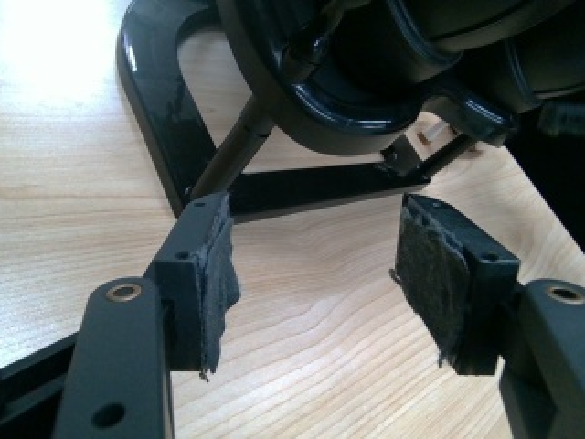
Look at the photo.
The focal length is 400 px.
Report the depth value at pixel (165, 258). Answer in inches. around 2.9 inches
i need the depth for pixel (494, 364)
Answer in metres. around 0.083 metres
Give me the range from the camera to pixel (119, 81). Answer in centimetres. around 24.7 centimetres
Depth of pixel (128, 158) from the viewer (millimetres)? around 222 millimetres
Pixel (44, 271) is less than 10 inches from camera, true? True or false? true
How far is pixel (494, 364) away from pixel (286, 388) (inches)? around 5.5 inches
